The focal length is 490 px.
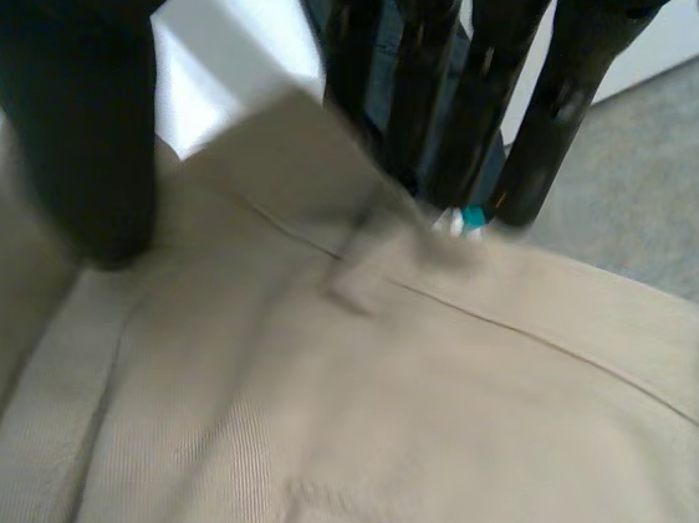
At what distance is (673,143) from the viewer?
2.243 ft

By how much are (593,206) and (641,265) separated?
0.387ft

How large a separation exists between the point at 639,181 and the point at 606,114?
152mm

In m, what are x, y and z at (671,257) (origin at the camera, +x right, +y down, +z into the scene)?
(0.403, -0.005, 0.612)

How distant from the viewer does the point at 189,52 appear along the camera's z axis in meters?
0.29

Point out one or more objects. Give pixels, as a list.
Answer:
- folded beige twill garment [388,401]

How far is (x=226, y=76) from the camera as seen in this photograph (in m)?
0.32

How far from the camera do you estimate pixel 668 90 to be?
28.77 inches

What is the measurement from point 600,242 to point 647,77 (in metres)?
0.28

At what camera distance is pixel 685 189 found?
25.25 inches

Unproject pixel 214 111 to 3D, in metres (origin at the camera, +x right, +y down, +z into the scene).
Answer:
(-0.083, -0.093, 0.300)

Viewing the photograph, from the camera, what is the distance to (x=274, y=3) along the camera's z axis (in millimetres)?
405

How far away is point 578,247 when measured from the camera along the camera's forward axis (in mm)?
689

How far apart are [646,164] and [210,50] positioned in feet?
2.09

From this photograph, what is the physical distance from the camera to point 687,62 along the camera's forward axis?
0.73 metres
